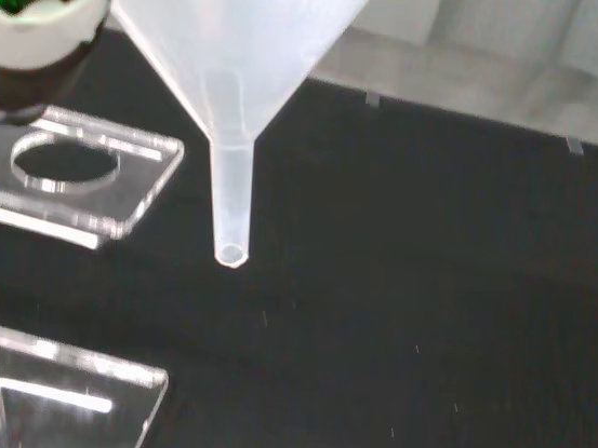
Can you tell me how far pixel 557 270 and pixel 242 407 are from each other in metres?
0.349

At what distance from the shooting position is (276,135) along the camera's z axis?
74.1cm

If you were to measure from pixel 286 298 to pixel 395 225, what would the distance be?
16.4cm

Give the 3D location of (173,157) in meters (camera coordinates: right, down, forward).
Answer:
(-0.059, -0.032, 0.314)

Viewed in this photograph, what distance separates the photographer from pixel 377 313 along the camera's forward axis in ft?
1.755

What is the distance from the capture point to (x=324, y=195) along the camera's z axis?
2.167ft

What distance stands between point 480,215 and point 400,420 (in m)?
0.297

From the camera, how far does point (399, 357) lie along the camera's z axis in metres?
0.499

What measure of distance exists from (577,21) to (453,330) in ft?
1.909

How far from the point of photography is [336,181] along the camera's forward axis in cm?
68.5

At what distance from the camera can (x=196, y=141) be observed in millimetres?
699

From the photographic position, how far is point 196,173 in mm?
651

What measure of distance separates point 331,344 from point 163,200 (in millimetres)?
216

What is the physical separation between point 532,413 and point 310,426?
166 millimetres

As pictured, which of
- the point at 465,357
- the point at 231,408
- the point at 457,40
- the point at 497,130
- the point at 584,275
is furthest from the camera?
the point at 457,40

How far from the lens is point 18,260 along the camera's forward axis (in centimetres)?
51.0

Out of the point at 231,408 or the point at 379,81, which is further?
the point at 379,81

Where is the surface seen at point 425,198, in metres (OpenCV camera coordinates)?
(0.133, -0.027, 0.691)

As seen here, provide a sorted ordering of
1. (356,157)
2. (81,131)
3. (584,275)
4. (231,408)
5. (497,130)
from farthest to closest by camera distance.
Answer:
(497,130) → (356,157) → (584,275) → (231,408) → (81,131)

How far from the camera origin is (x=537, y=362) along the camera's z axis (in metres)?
0.523

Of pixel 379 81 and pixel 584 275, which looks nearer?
pixel 584 275

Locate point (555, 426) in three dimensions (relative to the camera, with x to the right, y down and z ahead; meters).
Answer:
(0.182, 0.145, 0.473)
